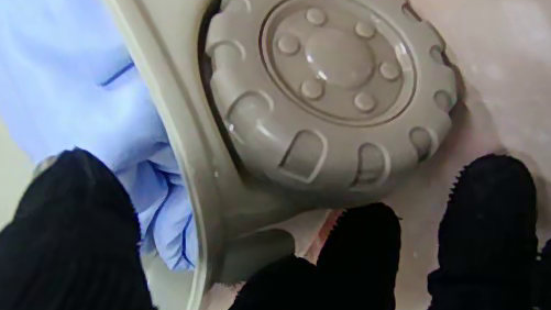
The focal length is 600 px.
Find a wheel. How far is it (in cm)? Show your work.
Pixel: (331, 76)
Edge pixels: (205, 40), (452, 123)
Apparent size = √((452 − 205)² + (123 − 40)²) = 261 px
Actual size ≈ 5.5 cm
Depth = focal length × actual size ÷ apparent size = 600 × 5.5 ÷ 261 = 12.6 cm
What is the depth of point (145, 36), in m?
0.120
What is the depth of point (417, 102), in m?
0.128
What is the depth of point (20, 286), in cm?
6.8
